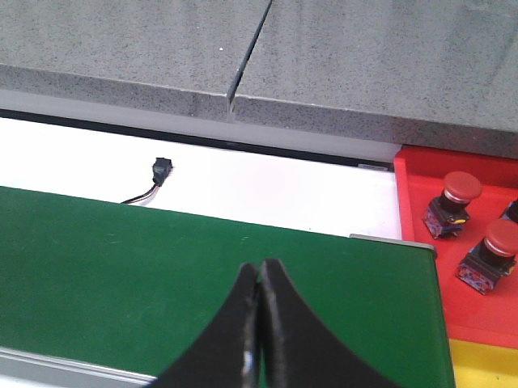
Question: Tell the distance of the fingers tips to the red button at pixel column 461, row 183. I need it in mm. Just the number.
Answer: 360

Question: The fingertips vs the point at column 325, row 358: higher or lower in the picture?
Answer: higher

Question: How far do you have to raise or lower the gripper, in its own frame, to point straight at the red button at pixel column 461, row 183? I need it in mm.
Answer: down: 72

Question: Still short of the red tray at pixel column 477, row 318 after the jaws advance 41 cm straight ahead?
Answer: no

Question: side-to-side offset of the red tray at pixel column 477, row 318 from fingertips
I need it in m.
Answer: right: 0.210

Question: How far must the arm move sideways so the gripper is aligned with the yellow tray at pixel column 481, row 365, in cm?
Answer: right: 19.3

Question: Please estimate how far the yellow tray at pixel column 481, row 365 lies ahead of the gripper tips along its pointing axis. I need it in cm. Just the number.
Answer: 17.9

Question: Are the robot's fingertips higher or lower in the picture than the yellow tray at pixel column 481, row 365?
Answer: higher

